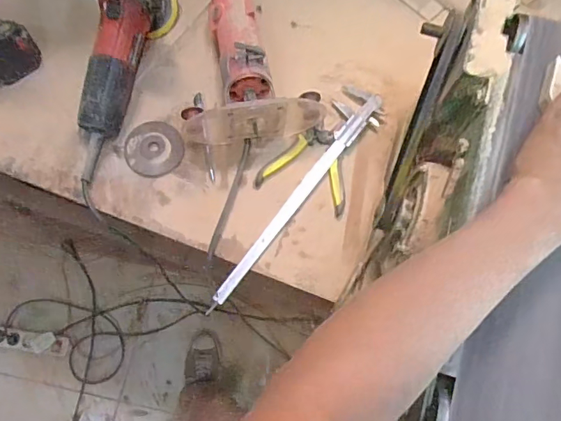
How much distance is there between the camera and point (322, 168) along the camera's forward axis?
0.669 meters

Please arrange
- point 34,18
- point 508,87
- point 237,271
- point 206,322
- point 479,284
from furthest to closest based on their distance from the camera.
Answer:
point 206,322 > point 34,18 > point 237,271 > point 508,87 > point 479,284

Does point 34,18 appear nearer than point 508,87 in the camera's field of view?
No

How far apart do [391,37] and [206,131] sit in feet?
1.081

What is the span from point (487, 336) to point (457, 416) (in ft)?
0.214

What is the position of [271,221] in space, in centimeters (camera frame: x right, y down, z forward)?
(-1.4, 1.8, 64.9)

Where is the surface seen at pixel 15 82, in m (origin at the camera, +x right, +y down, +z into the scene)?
(-0.401, -0.190, 0.674)

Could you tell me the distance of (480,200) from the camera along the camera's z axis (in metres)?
0.383

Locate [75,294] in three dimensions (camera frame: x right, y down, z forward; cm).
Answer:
(-61.1, 25.0, 126.5)

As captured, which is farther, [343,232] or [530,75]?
[343,232]

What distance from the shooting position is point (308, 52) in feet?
2.414

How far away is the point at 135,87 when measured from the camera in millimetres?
695

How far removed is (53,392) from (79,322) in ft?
0.654

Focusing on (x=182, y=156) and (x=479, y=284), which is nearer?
(x=479, y=284)

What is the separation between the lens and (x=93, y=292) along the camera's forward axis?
1285 mm

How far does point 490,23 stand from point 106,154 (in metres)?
0.506

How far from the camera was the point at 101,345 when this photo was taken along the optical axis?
3.988 ft

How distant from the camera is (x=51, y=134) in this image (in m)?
0.706

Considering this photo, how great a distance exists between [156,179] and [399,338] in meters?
0.484

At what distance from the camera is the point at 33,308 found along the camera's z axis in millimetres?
1247

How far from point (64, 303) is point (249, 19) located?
3.268 feet

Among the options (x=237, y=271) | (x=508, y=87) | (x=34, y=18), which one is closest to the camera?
(x=508, y=87)

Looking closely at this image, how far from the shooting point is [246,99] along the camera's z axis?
66.0cm
